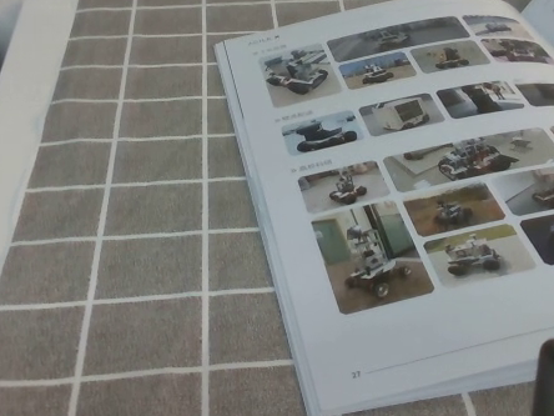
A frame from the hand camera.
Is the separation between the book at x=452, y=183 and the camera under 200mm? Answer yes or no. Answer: No
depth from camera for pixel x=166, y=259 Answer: About 345mm from the camera.
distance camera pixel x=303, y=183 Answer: About 373mm from the camera.
